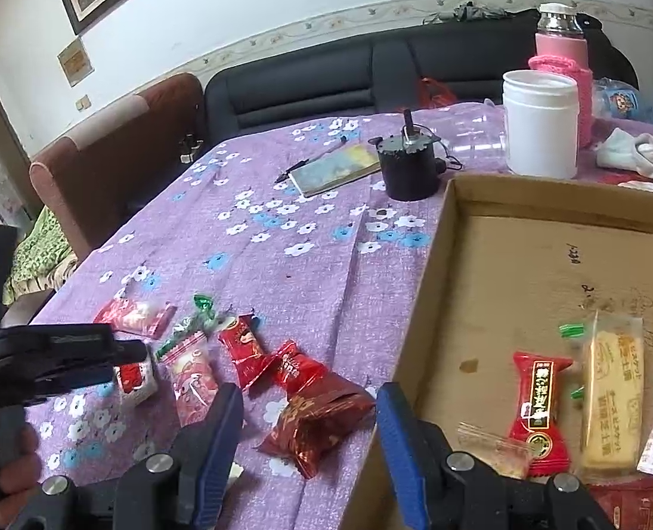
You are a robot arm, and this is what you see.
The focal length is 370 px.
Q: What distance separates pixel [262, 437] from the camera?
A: 19.9 centimeters.
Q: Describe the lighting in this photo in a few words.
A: Bright, even indoor light
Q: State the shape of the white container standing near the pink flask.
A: Roughly cylindrical
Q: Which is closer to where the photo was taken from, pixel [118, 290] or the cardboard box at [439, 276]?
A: The cardboard box at [439, 276].
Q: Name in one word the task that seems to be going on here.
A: Sorting
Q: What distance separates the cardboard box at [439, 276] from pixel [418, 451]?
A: 17.1 centimeters.
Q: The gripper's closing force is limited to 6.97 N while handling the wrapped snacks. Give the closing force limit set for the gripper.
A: 6.97 N
